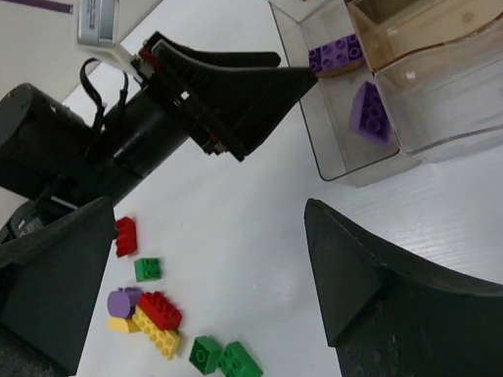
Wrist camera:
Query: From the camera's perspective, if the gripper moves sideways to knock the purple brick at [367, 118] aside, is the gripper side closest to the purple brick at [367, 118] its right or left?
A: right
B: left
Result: A
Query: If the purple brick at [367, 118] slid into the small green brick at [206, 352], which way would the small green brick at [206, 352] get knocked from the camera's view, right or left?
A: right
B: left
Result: B
